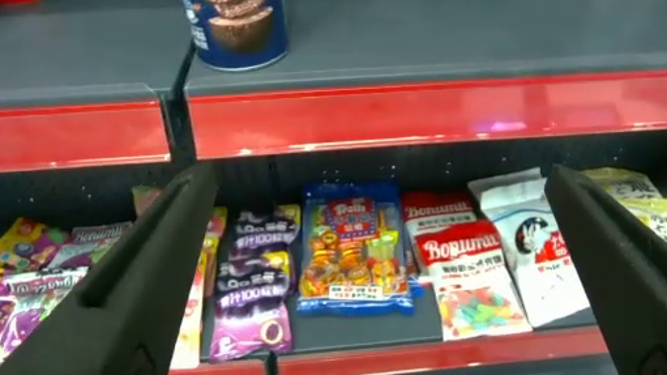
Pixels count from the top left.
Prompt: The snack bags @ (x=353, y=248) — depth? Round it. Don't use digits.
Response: sixty-four centimetres

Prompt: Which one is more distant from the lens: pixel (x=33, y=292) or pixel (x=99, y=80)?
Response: pixel (x=33, y=292)

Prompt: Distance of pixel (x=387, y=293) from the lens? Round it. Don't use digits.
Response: fifty-nine centimetres

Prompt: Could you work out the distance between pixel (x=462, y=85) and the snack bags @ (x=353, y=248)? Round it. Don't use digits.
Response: forty centimetres

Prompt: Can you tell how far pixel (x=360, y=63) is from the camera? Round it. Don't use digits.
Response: twenty-nine centimetres

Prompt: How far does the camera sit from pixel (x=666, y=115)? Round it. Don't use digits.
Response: twenty-eight centimetres

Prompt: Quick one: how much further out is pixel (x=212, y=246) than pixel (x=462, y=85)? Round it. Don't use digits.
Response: thirty-nine centimetres

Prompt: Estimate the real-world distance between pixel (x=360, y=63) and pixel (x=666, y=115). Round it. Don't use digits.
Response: twenty-one centimetres

